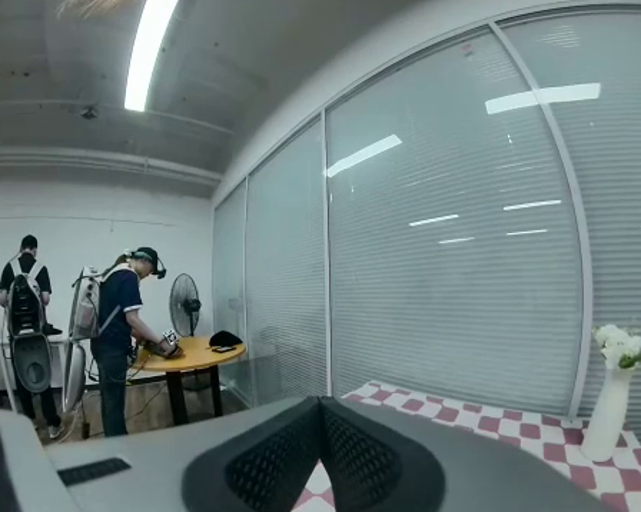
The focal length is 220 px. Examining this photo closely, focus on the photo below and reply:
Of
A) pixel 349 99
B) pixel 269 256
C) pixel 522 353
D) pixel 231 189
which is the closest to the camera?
pixel 522 353

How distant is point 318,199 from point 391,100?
670 mm

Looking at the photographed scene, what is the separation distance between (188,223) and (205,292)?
96.0 centimetres

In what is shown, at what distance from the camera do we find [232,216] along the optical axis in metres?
2.326

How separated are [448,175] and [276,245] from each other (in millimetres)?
1174

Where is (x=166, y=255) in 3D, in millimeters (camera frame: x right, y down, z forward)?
(-1967, -69, 2472)

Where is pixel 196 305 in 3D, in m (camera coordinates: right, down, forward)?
(-1.488, 0.549, 2.342)

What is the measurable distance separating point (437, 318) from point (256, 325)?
144.0 cm

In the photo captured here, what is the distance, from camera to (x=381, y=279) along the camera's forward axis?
0.938 m

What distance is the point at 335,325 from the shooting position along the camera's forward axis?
43.19 inches

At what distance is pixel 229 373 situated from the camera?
2.188 meters

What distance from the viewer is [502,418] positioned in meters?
0.418

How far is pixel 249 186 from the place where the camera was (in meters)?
2.072

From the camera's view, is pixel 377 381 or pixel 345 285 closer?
pixel 377 381

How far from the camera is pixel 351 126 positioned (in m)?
1.182

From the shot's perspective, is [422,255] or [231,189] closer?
[422,255]

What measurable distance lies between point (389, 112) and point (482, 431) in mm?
1361

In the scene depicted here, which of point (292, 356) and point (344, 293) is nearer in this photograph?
point (344, 293)

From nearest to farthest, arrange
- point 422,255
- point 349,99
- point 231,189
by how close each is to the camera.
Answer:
point 422,255 < point 349,99 < point 231,189

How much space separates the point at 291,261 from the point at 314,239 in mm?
249

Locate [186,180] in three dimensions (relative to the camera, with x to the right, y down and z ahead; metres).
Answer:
(-1.757, -1.044, 2.621)

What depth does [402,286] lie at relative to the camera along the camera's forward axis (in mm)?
859

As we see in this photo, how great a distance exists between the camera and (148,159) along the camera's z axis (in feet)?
6.864
